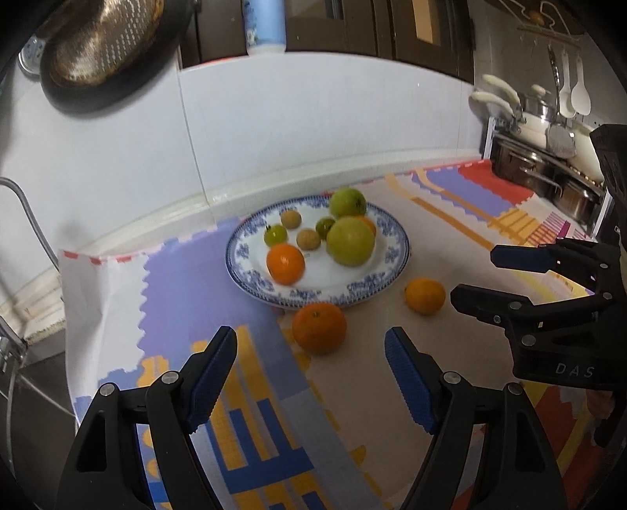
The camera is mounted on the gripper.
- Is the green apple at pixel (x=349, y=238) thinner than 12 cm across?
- yes
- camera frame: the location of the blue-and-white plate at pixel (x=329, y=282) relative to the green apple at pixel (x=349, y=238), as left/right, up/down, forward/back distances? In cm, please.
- left by 1.9 cm, down by 4.3 cm, forward by 0.7 cm
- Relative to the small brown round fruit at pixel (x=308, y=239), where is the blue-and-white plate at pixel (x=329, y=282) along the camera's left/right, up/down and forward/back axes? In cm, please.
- right by 2.2 cm, down by 4.6 cm, back by 3.4 cm
